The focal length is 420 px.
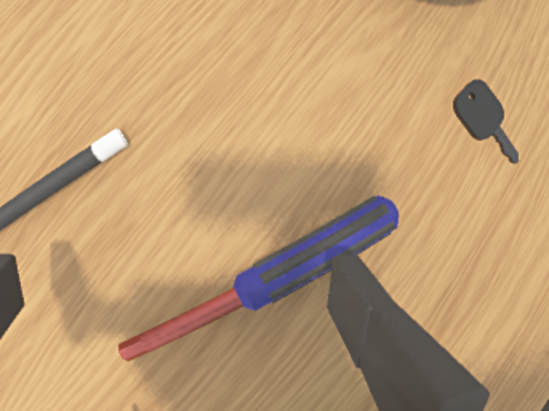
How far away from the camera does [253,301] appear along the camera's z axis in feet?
0.477

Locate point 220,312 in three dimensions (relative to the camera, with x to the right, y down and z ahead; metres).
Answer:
(-0.019, 0.039, 0.147)

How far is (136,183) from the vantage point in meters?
0.156

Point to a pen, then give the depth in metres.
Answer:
(16, 208), 0.140 metres

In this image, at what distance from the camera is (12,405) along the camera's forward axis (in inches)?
5.60

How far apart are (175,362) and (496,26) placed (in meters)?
0.222

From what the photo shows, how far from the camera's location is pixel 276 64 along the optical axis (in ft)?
0.547

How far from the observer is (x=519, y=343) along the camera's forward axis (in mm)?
179

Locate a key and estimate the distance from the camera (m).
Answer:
(484, 115), 0.177 m

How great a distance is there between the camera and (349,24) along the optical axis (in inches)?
6.81

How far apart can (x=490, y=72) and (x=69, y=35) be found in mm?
199

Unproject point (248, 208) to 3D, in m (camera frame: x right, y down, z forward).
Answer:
(-0.010, 0.001, 0.162)

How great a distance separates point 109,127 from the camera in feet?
0.509

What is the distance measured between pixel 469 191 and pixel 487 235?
0.023 m

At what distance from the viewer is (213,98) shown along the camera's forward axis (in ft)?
0.532

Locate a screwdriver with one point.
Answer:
[279,272]
